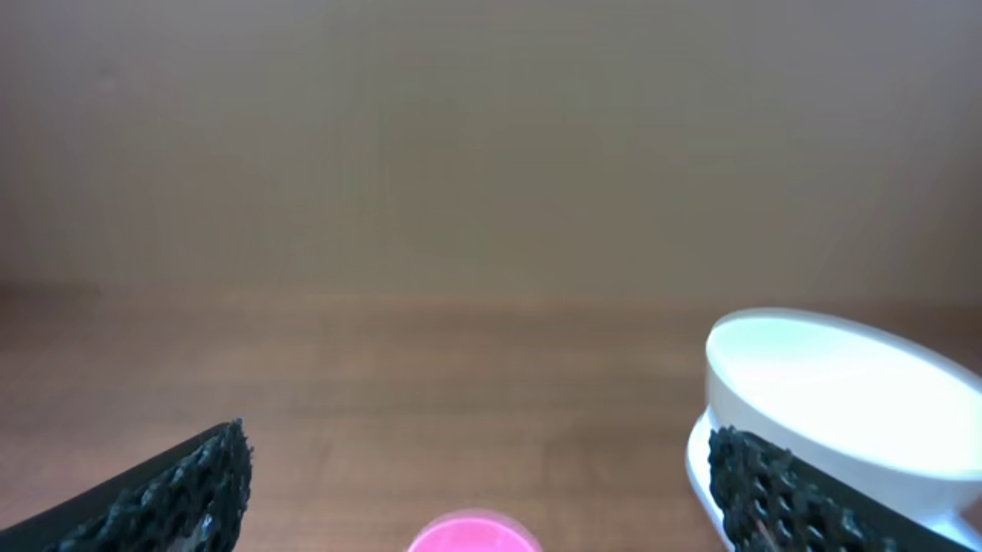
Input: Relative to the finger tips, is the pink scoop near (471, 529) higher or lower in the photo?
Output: lower
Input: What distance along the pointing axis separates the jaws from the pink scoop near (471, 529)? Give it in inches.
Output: 4.8
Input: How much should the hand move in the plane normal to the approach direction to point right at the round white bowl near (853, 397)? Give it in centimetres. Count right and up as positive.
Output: [+27.7, -17.7]
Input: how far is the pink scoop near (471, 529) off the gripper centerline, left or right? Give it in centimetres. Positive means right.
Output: -1.1
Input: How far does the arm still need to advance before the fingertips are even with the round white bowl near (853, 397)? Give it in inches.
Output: 9.0
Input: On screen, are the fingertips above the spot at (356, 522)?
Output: yes
